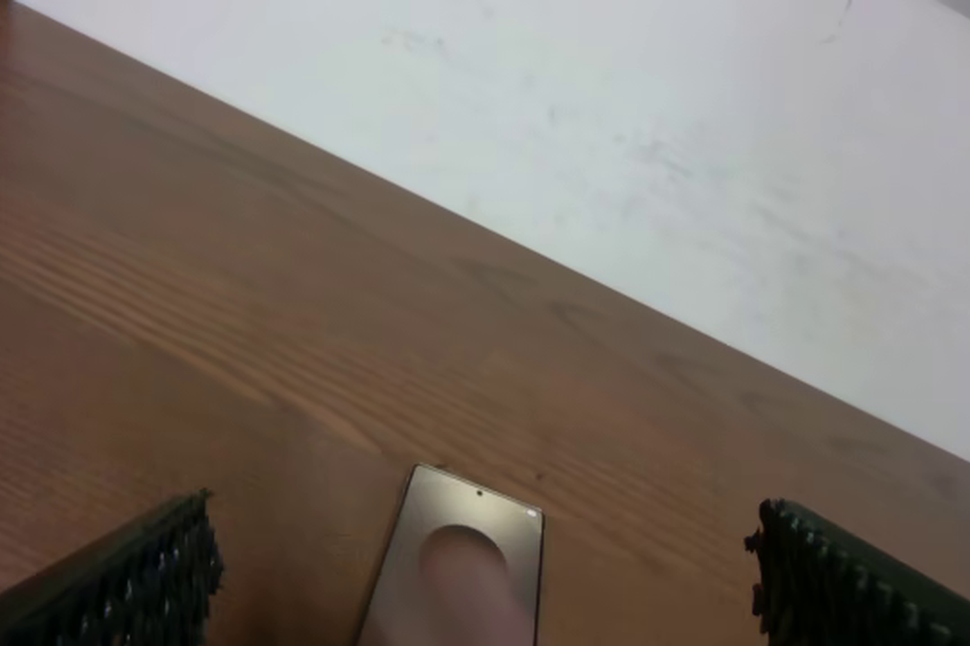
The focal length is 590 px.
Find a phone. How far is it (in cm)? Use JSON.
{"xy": [454, 600], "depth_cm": 26.7}
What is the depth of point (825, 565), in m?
0.081
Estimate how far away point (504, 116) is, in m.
0.560
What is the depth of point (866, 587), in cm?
7.2
